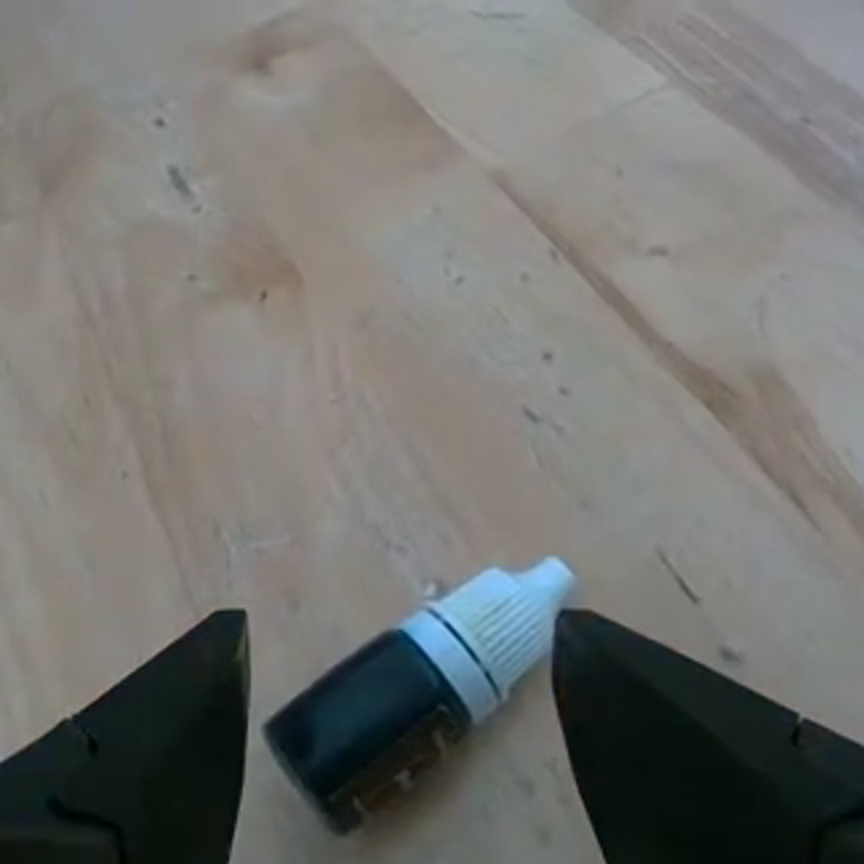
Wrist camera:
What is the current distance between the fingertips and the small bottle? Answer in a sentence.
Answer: It measures 1.0 centimeters.
